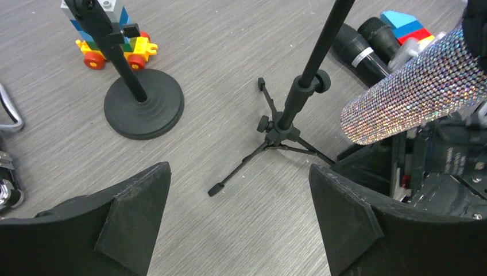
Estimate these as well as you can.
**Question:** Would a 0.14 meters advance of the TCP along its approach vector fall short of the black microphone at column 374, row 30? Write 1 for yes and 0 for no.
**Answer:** 1

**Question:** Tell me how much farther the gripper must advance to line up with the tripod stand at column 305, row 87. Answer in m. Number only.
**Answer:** 0.091

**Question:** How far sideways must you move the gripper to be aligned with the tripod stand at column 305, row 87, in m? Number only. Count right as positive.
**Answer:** 0.057

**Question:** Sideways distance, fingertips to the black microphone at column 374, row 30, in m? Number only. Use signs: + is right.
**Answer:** 0.221

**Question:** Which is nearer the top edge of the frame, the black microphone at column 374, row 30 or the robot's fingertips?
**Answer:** the black microphone at column 374, row 30

